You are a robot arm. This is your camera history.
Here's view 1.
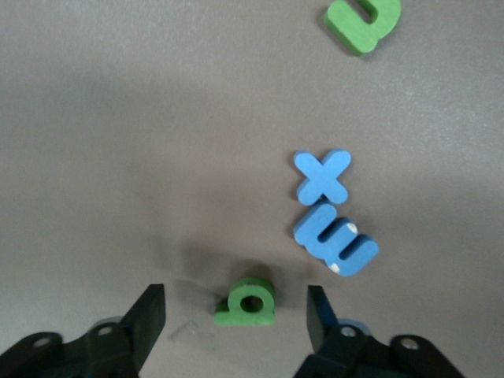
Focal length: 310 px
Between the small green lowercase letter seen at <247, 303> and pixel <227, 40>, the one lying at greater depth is the small green lowercase letter seen at <247, 303>.
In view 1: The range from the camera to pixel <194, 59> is 13.2 centimetres.
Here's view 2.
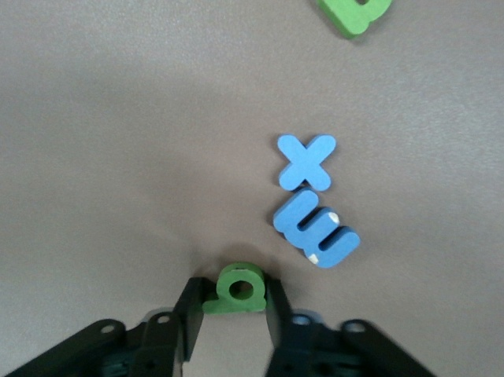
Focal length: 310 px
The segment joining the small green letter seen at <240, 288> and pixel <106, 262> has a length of 7.0 centimetres.
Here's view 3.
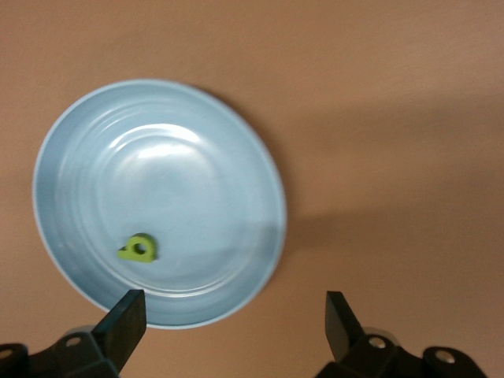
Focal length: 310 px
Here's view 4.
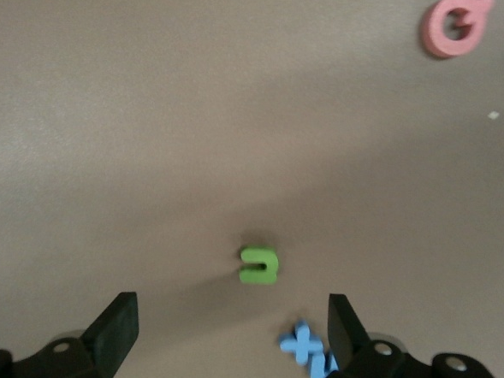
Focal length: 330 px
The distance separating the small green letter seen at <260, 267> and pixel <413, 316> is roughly 12.0 centimetres.
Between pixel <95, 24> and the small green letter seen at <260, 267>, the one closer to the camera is pixel <95, 24>.
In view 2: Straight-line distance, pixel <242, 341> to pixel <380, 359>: 8.7 centimetres.
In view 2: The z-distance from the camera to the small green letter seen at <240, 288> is 15.5 centimetres.
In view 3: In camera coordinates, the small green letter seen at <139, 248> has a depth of 26.3 centimetres.
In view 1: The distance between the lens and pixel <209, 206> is 15.0 centimetres.
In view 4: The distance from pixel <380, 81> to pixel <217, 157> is 10.8 centimetres.
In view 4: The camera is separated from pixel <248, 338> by 23.2 centimetres.
